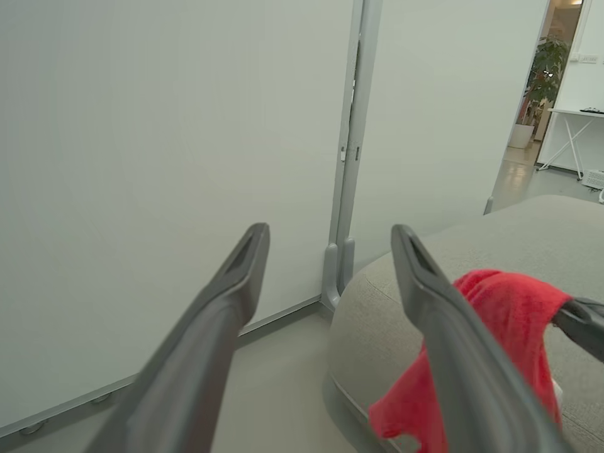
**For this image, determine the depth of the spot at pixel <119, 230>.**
50.3 centimeters.

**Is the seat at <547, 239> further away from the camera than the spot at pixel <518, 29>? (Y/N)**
N.

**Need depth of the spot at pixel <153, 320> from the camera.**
59.7 centimeters.

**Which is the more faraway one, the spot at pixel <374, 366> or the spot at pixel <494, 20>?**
The spot at pixel <494, 20>.

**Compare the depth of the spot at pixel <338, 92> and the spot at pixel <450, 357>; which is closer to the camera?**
The spot at pixel <450, 357>.

